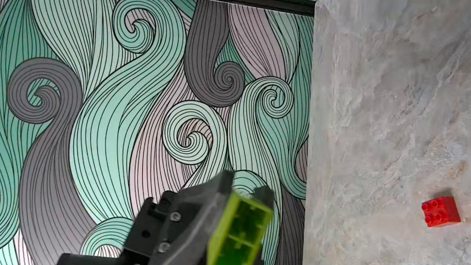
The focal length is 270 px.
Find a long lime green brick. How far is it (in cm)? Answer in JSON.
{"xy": [235, 242], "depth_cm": 12.8}
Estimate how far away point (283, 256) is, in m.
0.829
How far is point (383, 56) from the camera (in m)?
0.477
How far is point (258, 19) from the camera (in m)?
0.795
